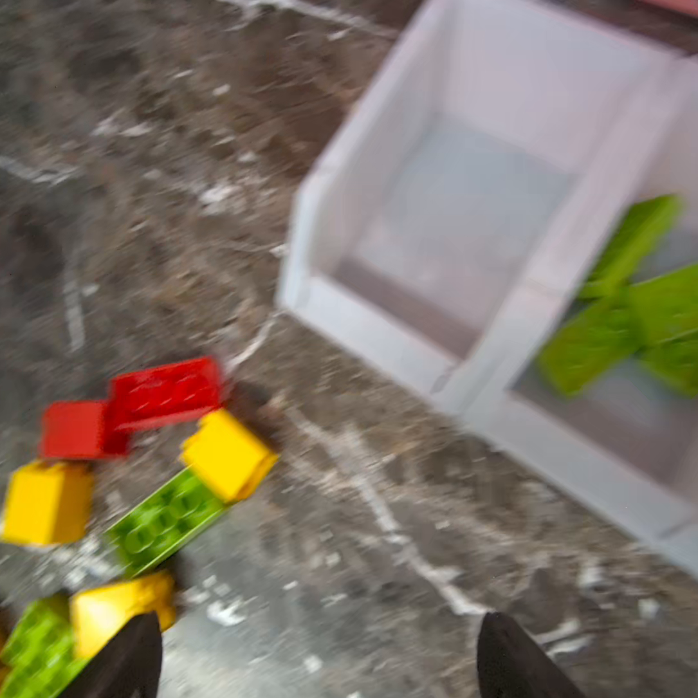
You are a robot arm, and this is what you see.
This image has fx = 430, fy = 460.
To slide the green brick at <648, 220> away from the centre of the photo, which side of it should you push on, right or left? left
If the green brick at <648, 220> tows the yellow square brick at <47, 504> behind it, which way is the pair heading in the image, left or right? right
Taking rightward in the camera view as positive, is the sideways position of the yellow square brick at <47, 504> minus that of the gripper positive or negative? negative
